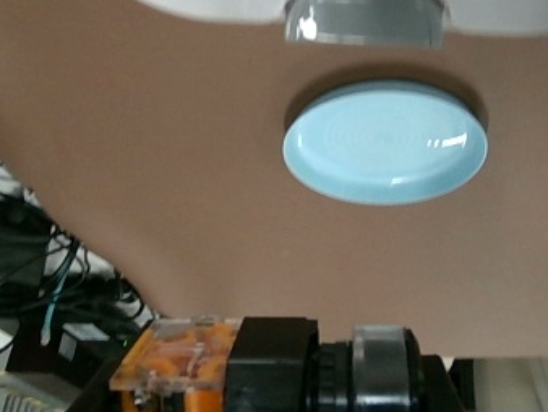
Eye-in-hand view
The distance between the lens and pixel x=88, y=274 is 96.1 centimeters.
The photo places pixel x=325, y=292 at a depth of 94.9 centimeters.
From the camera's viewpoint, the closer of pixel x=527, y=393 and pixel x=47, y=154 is pixel x=47, y=154.
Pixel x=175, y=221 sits 77.6 centimeters from the camera.
